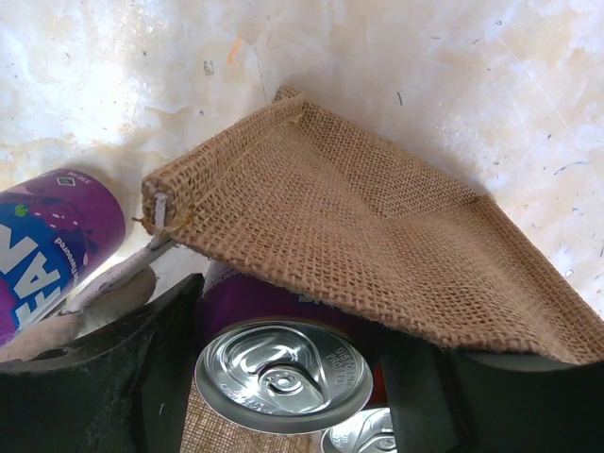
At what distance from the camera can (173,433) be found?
0.101 meters

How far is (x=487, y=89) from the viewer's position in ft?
0.628

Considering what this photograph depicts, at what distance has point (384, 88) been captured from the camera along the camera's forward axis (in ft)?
0.645

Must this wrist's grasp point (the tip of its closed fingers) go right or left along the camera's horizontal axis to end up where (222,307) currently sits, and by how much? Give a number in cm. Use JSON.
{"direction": "left", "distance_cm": 1.9}

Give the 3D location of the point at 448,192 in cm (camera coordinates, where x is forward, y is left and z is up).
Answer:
(20.2, -8.0, 2.1)

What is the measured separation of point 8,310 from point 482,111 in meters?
0.248

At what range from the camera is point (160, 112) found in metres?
0.216

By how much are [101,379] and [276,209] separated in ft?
0.184

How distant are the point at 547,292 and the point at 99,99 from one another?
9.64 inches

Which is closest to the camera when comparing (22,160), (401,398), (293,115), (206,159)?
(206,159)

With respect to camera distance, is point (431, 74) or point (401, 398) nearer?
point (401, 398)

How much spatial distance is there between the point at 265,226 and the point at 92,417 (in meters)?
0.052

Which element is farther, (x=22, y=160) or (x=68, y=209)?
(x=22, y=160)

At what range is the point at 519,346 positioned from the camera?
0.250 ft

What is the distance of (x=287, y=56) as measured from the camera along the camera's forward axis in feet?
0.639

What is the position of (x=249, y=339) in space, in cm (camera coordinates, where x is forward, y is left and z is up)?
(10.0, 1.4, -3.0)

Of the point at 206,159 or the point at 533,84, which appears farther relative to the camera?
the point at 533,84

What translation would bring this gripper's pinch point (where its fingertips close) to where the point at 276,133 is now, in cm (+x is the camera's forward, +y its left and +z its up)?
(0.5, 0.7, 6.0)

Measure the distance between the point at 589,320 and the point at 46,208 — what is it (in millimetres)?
241

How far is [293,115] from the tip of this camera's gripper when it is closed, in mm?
81

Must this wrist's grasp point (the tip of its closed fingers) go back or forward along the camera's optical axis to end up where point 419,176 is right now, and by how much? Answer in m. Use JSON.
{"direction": "forward", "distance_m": 0.048}

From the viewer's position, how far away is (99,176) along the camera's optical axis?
23.8 cm

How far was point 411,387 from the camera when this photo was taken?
0.097 meters

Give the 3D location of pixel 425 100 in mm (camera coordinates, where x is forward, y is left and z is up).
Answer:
(197, -66, 69)

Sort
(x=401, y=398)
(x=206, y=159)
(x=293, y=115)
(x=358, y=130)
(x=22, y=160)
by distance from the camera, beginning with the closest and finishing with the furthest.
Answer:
1. (x=206, y=159)
2. (x=401, y=398)
3. (x=293, y=115)
4. (x=358, y=130)
5. (x=22, y=160)

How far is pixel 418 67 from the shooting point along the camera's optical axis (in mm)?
190

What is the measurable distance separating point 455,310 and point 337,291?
0.100ft
